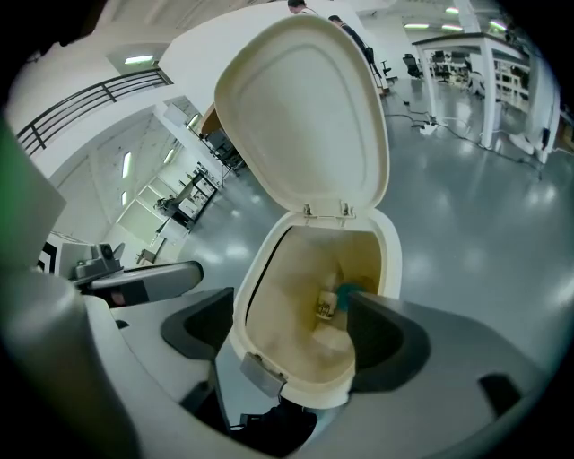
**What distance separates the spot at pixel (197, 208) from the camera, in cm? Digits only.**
251.1

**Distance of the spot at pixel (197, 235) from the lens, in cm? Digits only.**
176.1

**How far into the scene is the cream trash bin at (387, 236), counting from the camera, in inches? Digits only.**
5.7

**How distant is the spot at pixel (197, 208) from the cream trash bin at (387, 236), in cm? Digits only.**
314.0

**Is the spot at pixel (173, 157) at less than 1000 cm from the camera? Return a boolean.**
True

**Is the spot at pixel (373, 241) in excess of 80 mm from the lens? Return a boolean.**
True

